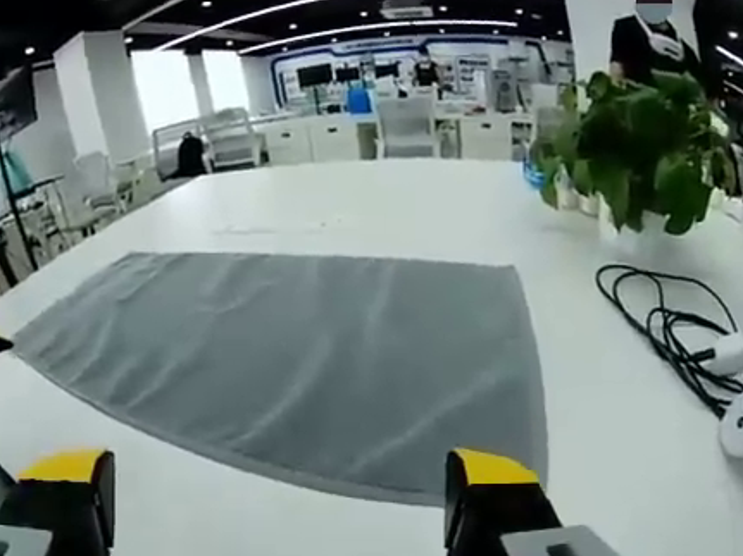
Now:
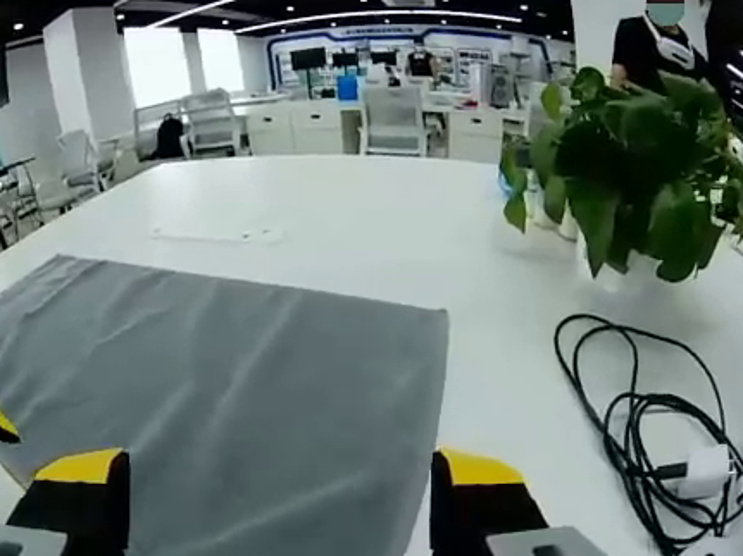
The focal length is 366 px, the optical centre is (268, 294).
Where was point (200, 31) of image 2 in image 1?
[205, 53]
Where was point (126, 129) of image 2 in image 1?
[145, 150]
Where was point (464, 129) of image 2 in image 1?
[475, 135]
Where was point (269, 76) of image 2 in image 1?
[274, 95]
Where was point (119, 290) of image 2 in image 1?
[222, 270]
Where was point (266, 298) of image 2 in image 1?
[365, 268]
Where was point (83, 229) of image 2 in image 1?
[146, 232]
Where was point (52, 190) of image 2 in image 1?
[73, 211]
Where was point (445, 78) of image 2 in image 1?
[447, 86]
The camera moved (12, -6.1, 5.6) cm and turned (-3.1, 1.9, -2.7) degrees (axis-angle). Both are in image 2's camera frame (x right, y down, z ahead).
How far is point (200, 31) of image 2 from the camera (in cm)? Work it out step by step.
In image 1: (205, 53)
Lens distortion: too large to triangulate
Depth ~ 526.1 cm
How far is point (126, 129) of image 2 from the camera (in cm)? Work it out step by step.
In image 1: (145, 150)
Lens distortion: too large to triangulate
Depth ~ 433.1 cm
